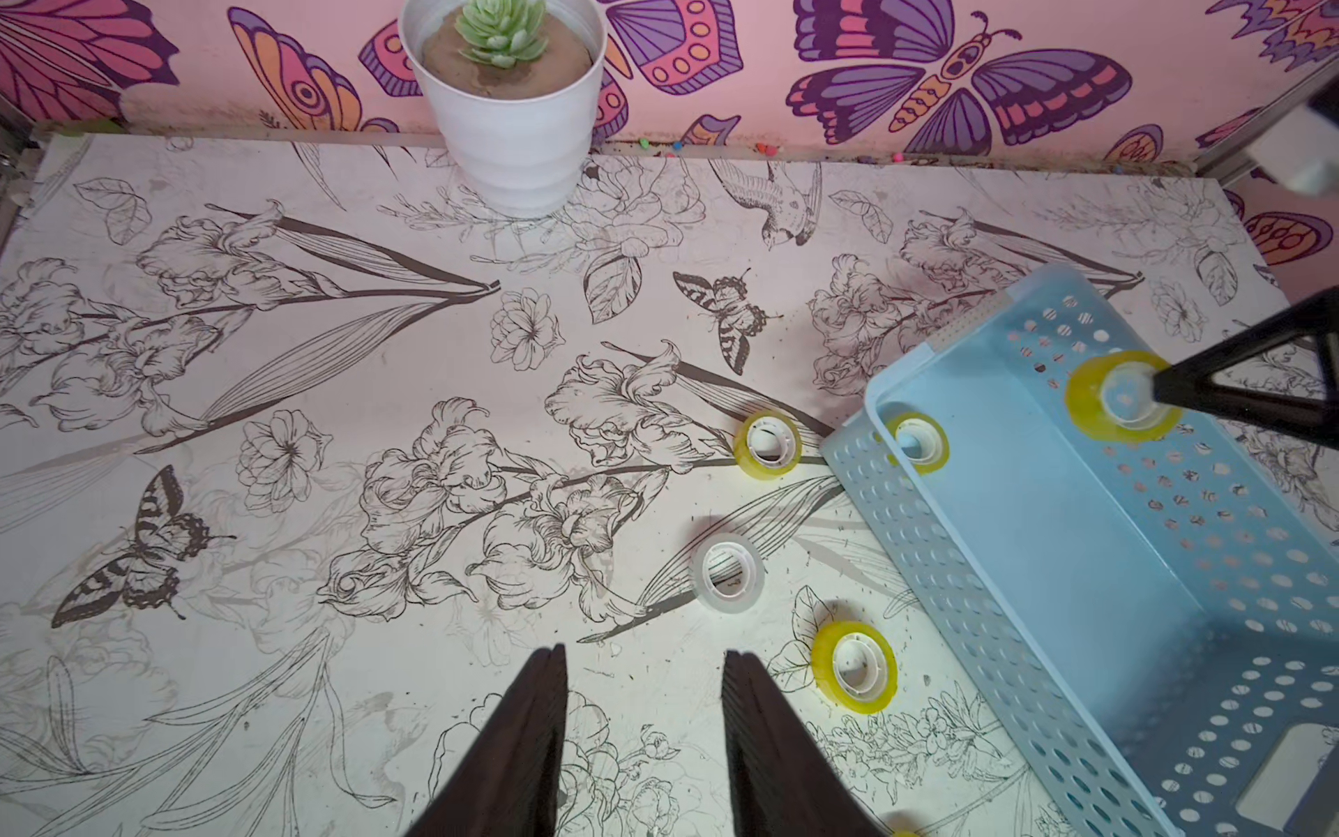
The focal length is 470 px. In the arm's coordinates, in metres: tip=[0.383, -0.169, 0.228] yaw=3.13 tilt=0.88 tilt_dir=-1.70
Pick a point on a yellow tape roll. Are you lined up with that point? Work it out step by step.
Yellow tape roll: pixel (853, 660)
Going straight down, the gripper lands at: (599, 639)
Error right in the image ≈ 0.166 m
Error up in the image ≈ -0.013 m
Image right, in the arm's axes = (cos(yaw), sin(yaw)) = (cos(3.13), sin(3.13)) = (-1.000, 0.012)
Image up, in the arm's axes = (-sin(yaw), cos(yaw)) = (-0.012, -1.000)
Move = error right × image right + error up × image up = 0.166 × (-1.000, 0.012) + (-0.013) × (-0.012, -1.000) = (-0.166, 0.015) m
Target = tip + move = (0.383, -0.169) + (-0.166, 0.015) = (0.217, -0.154) m
Length of the move = √((-0.166)² + 0.015²) = 0.167 m
Lined up (within 0.02 m)? 0.167 ≥ 0.02, so no
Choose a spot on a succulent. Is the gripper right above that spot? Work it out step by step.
Succulent: pixel (509, 42)
Going straight down, the gripper lands at: (599, 639)
Error right in the image ≈ -0.075 m
Error up in the image ≈ 0.323 m
Image right, in the arm's axes = (cos(yaw), sin(yaw)) = (cos(3.13), sin(3.13)) = (-1.000, 0.012)
Image up, in the arm's axes = (-sin(yaw), cos(yaw)) = (-0.012, -1.000)
Move = error right × image right + error up × image up = -0.075 × (-1.000, 0.012) + 0.323 × (-0.012, -1.000) = (0.071, -0.324) m
Target = tip + move = (0.383, -0.169) + (0.071, -0.324) = (0.454, -0.493) m
Length of the move = √(0.071² + (-0.324)²) = 0.332 m
Lined up (within 0.02 m)? 0.332 ≥ 0.02, so no
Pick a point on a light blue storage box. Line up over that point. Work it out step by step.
Light blue storage box: pixel (1123, 579)
Going straight down, the gripper lands at: (599, 639)
Error right in the image ≈ 0.381 m
Error up in the image ≈ 0.035 m
Image right, in the arm's axes = (cos(yaw), sin(yaw)) = (cos(3.13), sin(3.13)) = (-1.000, 0.012)
Image up, in the arm's axes = (-sin(yaw), cos(yaw)) = (-0.012, -1.000)
Move = error right × image right + error up × image up = 0.381 × (-1.000, 0.012) + 0.035 × (-0.012, -1.000) = (-0.381, -0.030) m
Target = tip + move = (0.383, -0.169) + (-0.381, -0.030) = (0.002, -0.199) m
Length of the move = √((-0.381)² + (-0.030)²) = 0.382 m
Lined up before the move (within 0.02 m)? 0.382 ≥ 0.02, so no
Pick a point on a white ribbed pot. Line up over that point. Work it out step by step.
White ribbed pot: pixel (518, 144)
Going straight down, the gripper lands at: (599, 639)
Error right in the image ≈ -0.068 m
Error up in the image ≈ 0.275 m
Image right, in the arm's axes = (cos(yaw), sin(yaw)) = (cos(3.13), sin(3.13)) = (-1.000, 0.012)
Image up, in the arm's axes = (-sin(yaw), cos(yaw)) = (-0.012, -1.000)
Move = error right × image right + error up × image up = -0.068 × (-1.000, 0.012) + 0.275 × (-0.012, -1.000) = (0.065, -0.276) m
Target = tip + move = (0.383, -0.169) + (0.065, -0.276) = (0.448, -0.445) m
Length of the move = √(0.065² + (-0.276)²) = 0.284 m
Lined up before the move (within 0.02 m)? 0.284 ≥ 0.02, so no
